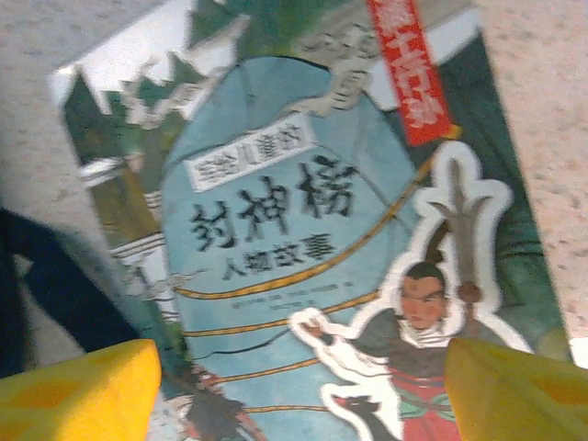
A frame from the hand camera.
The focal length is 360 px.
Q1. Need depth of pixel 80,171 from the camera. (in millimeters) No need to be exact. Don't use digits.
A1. One hundred eighty millimetres.

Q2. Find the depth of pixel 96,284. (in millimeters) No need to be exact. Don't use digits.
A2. One hundred ninety-one millimetres.

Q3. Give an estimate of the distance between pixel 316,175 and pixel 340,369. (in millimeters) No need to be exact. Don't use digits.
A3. Seventy-nine millimetres.

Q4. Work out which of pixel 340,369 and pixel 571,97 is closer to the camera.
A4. Pixel 571,97.

